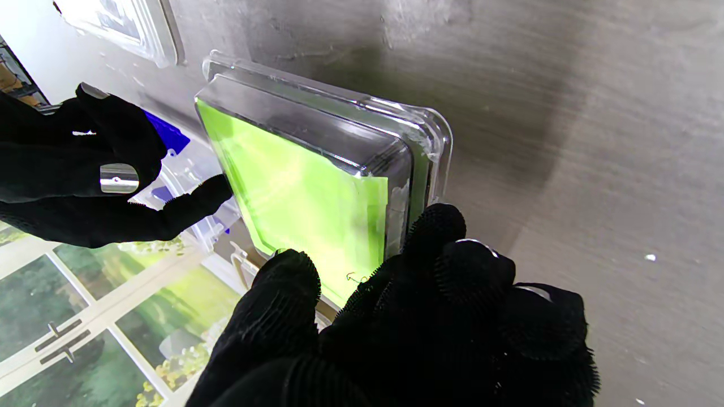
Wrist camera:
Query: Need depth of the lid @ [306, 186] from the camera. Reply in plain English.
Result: 5.8 inches or so.
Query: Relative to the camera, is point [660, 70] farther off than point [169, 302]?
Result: no
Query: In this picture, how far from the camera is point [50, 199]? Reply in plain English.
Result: Around 6.0 inches.
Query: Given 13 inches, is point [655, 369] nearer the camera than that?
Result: yes
